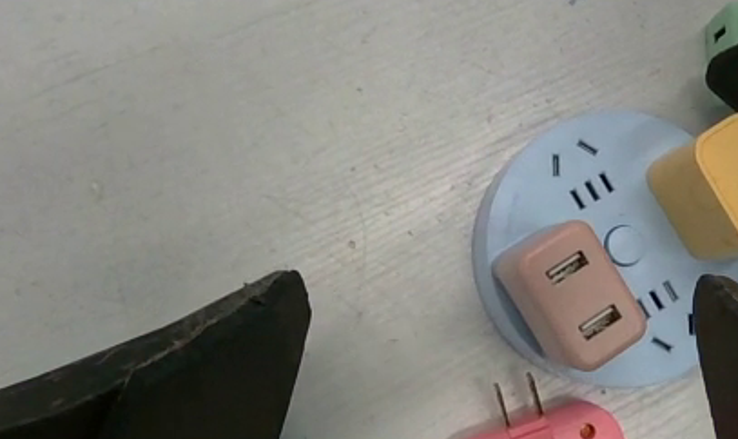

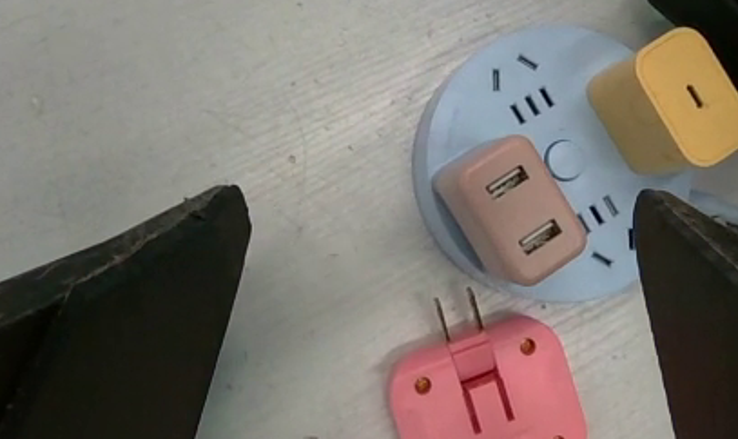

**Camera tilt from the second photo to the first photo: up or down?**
Up.

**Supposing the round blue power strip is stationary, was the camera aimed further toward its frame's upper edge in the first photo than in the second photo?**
Yes.

